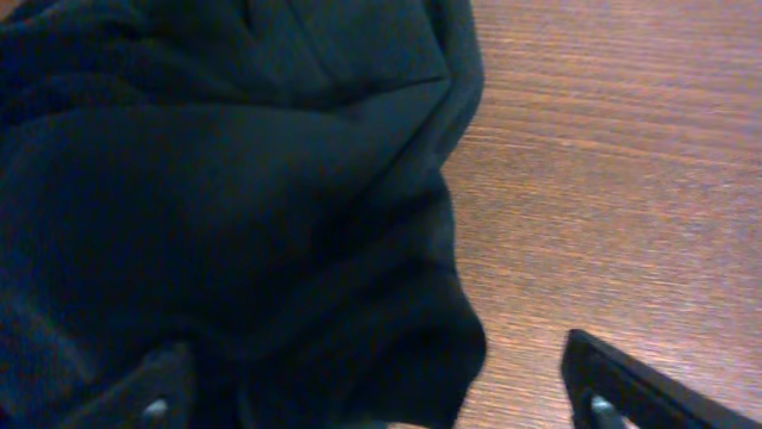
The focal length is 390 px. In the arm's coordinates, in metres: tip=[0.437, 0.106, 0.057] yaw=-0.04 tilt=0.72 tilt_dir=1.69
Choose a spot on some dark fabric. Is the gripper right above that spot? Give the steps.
Dark fabric: pixel (231, 130)
Where the gripper would land: (399, 338)
Gap right in the image ≈ -0.074 m
Gap up in the image ≈ 0.087 m
Image right, in the arm's axes = (cos(yaw), sin(yaw)) = (cos(-0.04), sin(-0.04)) = (0.999, -0.040)
Image up, in the arm's axes = (-sin(yaw), cos(yaw)) = (0.040, 0.999)
Move = gap right × image right + gap up × image up = -0.074 × (0.999, -0.040) + 0.087 × (0.040, 0.999) = (-0.070, 0.090) m
Target = tip + move = (0.437, 0.106) + (-0.070, 0.090) = (0.367, 0.196) m
Length of the move = √((-0.070)² + 0.090²) = 0.114 m
Lined up (within 0.02 m)? 0.114 ≥ 0.02, so no
